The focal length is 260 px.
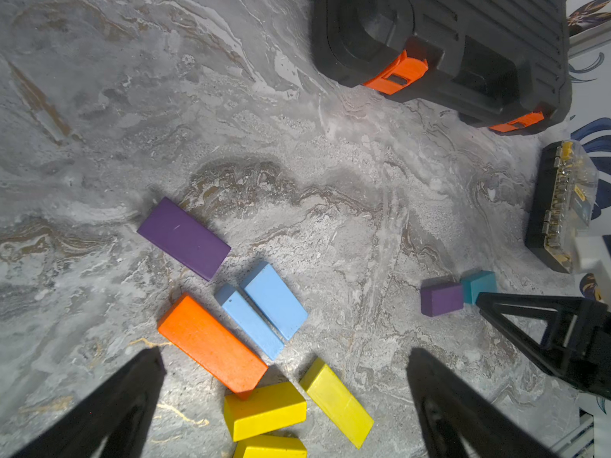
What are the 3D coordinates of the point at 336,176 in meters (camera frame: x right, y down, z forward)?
(0.031, -0.050, 0.267)

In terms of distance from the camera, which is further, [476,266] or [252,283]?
[476,266]

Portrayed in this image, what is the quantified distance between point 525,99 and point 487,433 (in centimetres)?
37.3

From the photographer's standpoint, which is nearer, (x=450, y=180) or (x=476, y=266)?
(x=450, y=180)

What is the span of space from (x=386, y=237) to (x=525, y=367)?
36.4cm

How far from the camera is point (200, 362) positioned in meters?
0.19

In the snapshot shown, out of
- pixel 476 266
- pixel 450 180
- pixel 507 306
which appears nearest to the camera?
pixel 507 306

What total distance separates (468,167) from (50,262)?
467 mm

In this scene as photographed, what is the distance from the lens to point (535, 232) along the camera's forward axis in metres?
0.45

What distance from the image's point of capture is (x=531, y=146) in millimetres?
483

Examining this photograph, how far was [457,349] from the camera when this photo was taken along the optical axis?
14.48 inches

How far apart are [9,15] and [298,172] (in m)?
0.22

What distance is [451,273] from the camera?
1.190 feet

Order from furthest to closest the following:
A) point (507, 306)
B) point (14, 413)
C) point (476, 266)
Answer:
point (476, 266) → point (507, 306) → point (14, 413)

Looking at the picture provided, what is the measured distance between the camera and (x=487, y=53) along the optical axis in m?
0.29

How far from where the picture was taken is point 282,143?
0.24 metres

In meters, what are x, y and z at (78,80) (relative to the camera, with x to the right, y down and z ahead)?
(-0.152, -0.093, 0.158)

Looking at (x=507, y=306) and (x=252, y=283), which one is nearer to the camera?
(x=252, y=283)

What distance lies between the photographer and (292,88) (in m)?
0.24

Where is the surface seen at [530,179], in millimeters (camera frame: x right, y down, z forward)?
(384, -81, 478)

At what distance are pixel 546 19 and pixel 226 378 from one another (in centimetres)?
51.2

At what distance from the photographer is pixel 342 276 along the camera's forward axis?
0.887 ft

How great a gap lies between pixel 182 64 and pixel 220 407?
256mm
